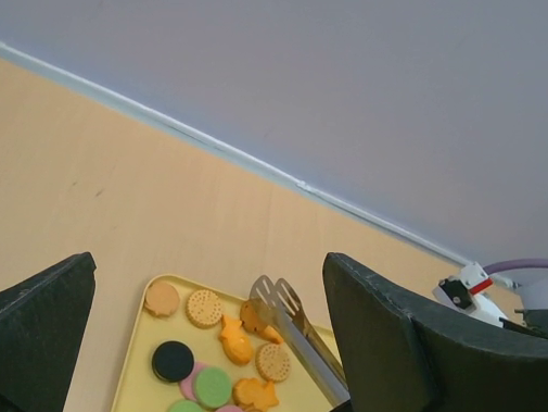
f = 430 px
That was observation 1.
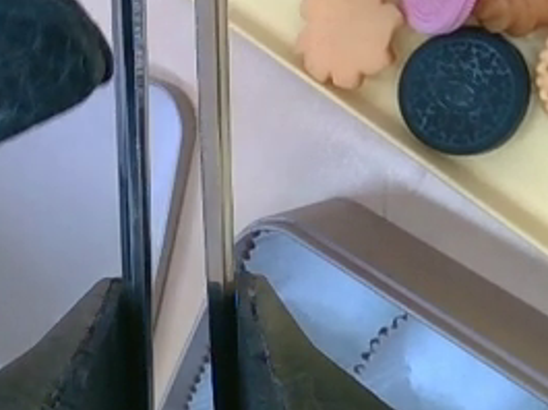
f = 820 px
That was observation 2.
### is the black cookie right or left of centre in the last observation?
right

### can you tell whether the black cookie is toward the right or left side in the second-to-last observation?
left

